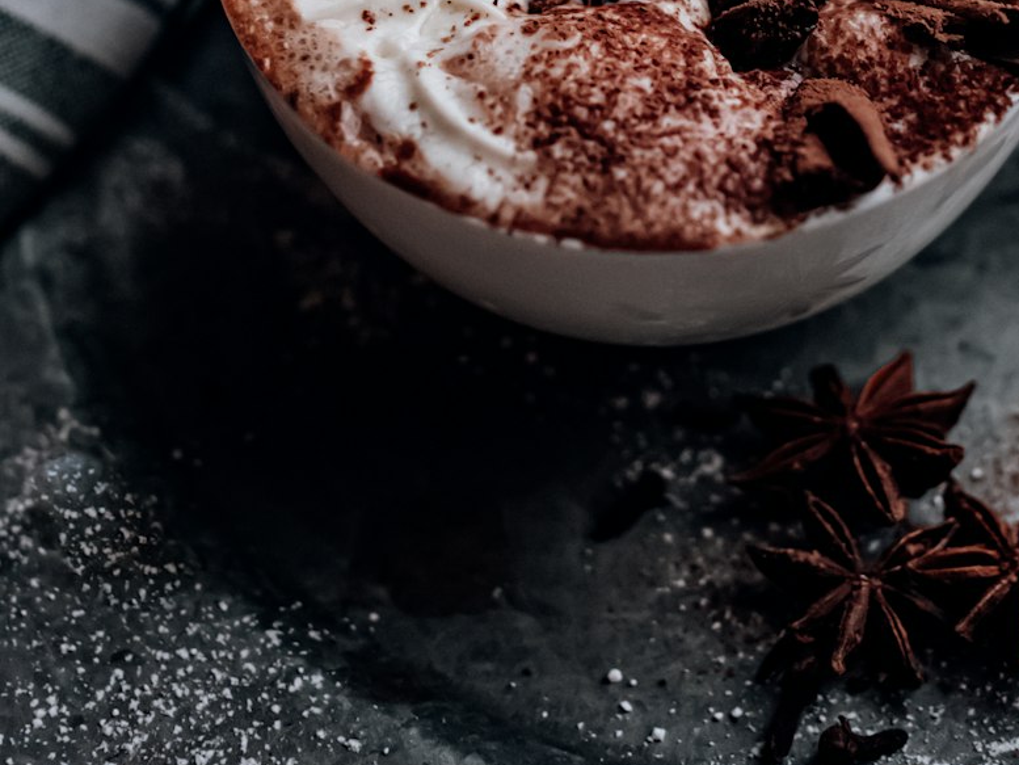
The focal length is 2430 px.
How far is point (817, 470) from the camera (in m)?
0.30
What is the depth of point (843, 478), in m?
0.30
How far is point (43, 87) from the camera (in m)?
0.33
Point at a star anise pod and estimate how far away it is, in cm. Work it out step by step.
Location: (863, 436)
Opposite edges: (767, 436), (946, 434)
Size in the image = sqrt((946 - 767)^2 + (436 - 434)^2) = 179 px
Real size ≈ 2.2 cm
Depth = focal length * real size / size in the image = 2430 * 2.2 / 179 = 29.9 cm
